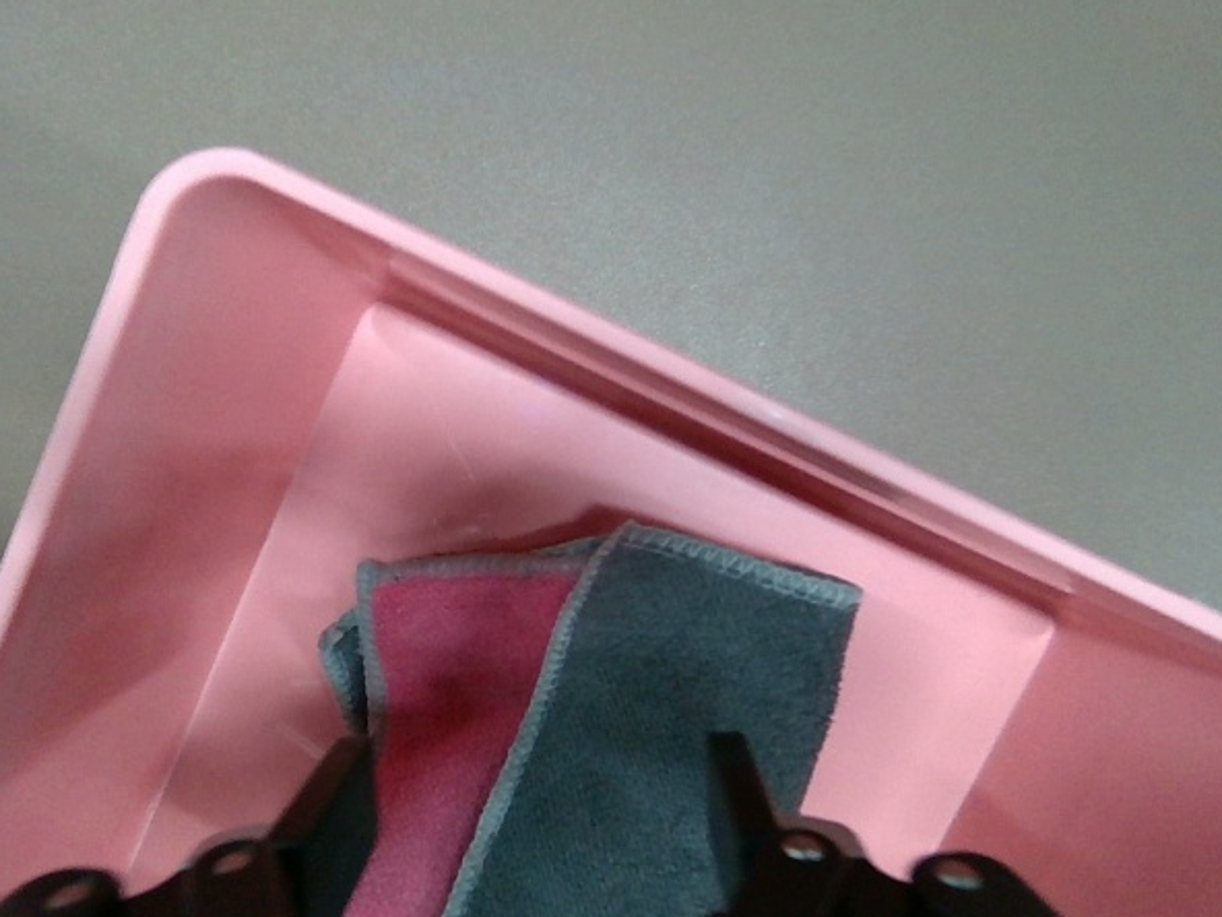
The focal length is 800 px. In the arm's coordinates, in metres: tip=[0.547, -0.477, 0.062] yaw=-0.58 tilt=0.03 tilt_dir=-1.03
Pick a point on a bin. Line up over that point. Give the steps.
Bin: pixel (312, 391)
Where the gripper would land: (545, 712)
Offset right in the picture ≈ -0.058 m
Offset up in the picture ≈ 0.076 m
Picture right, in the arm's axes = (cos(yaw), sin(yaw)) = (cos(-0.58), sin(-0.58)) = (0.836, -0.548)
Picture up, in the arm's axes = (-sin(yaw), cos(yaw)) = (0.548, 0.836)
Move = offset right · picture right + offset up · picture up = -0.058 · (0.836, -0.548) + 0.076 · (0.548, 0.836) = (-0.007, 0.095) m
Target = tip + move = (0.547, -0.477) + (-0.007, 0.095) = (0.540, -0.382) m
Distance to move = √((-0.007)² + 0.095²) = 0.095 m
Lined up before moving (within 0.02 m)? 0.095 ≥ 0.02, so no
